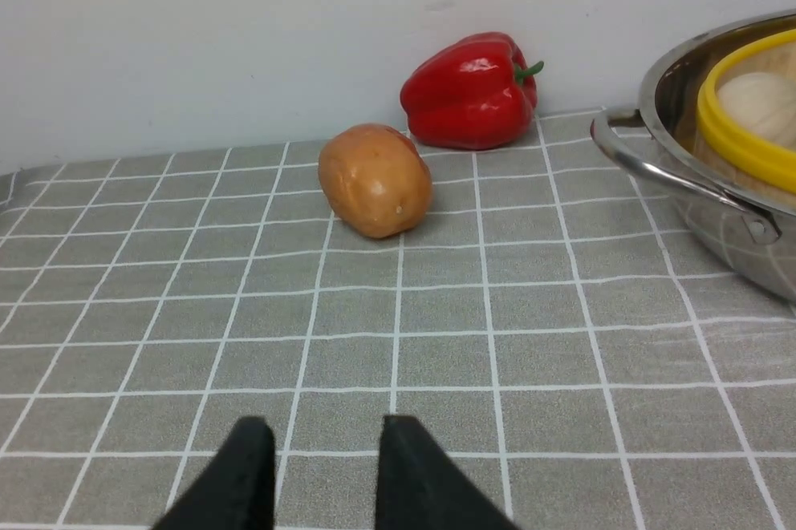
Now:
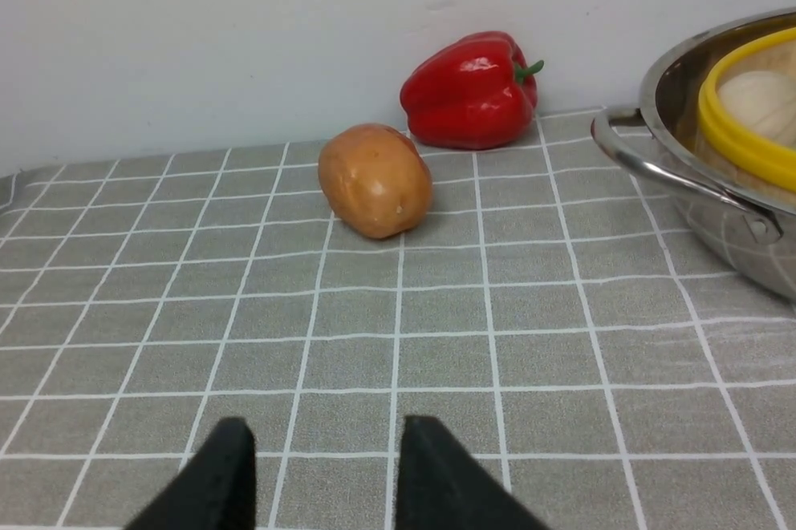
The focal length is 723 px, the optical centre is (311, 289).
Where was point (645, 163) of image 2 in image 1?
[644, 164]
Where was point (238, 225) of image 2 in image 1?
[238, 225]
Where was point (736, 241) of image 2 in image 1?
[734, 242]
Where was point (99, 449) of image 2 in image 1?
[100, 447]
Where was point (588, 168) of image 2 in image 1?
[588, 169]
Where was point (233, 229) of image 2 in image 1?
[234, 229]
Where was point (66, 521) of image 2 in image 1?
[66, 519]
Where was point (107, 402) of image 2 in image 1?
[108, 401]
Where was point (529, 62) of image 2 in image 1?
[529, 63]
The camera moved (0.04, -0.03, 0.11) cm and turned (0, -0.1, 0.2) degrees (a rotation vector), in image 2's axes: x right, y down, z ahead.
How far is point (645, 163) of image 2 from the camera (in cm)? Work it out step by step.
Match in image 1: (644, 164)
Lens distortion: small
Corrected for the turn = (644, 164) rotated by (0, 0.1, -0.2) degrees = (645, 163)
Parallax in x = 645 − 645 = 0 px, too small to triangulate
Estimated depth ≈ 31.8 cm
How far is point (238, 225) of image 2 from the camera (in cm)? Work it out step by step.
Match in image 1: (238, 225)
Lens distortion: small
Corrected for the turn = (238, 225) rotated by (0, 0.1, -0.2) degrees = (239, 225)
Parallax in x = 239 − 238 = 1 px, too small to triangulate
Estimated depth ≈ 47.9 cm
